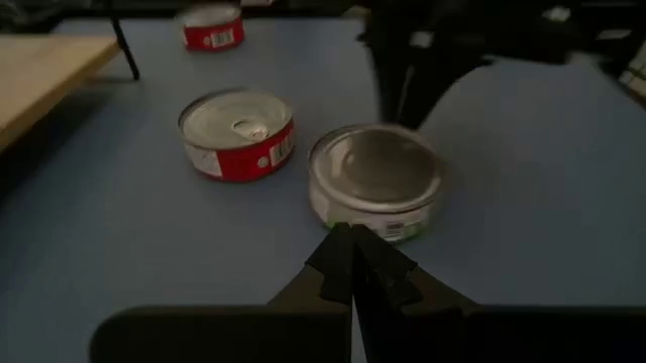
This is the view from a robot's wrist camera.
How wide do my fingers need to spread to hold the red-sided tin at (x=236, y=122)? 81 mm, roughly.
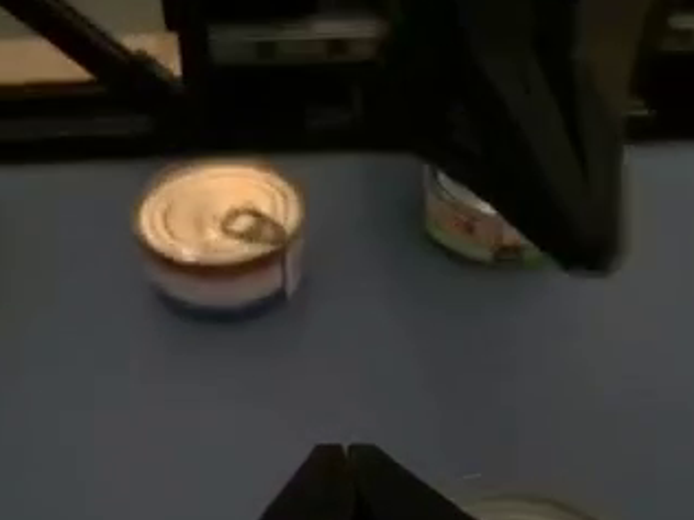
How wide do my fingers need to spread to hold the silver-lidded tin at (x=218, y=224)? 78 mm, roughly.
